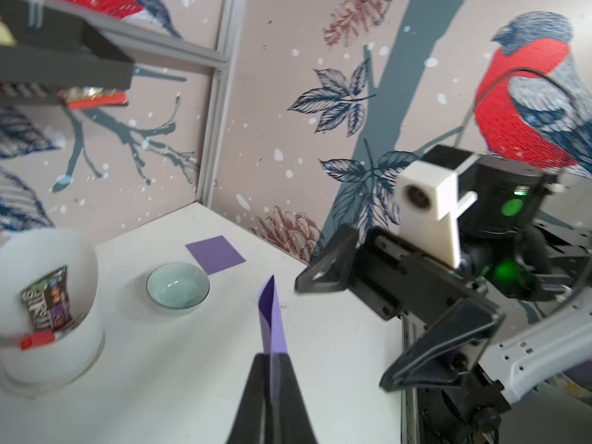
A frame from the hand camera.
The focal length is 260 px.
depth at the surface at [385, 34] ... 59.0 cm
depth at the surface at [91, 343] ... 34.3 cm
depth at the surface at [257, 179] ... 82.2 cm
depth at the surface at [401, 185] ... 19.6 cm
depth at the surface at [372, 291] ... 25.4 cm
depth at the surface at [466, 87] ... 57.8 cm
range to the surface at [44, 132] ... 42.1 cm
